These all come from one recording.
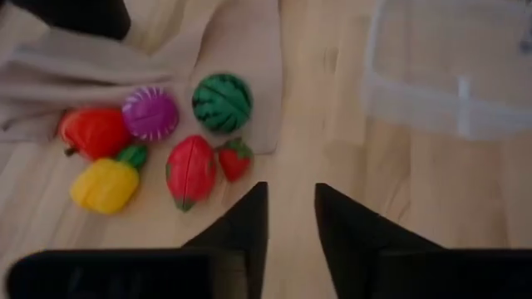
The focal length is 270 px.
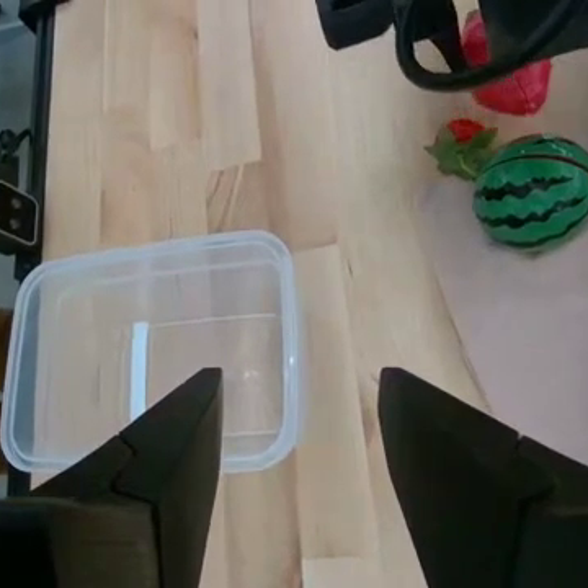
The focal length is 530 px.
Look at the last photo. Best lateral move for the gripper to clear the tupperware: right.
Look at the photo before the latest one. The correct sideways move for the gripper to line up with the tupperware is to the right.
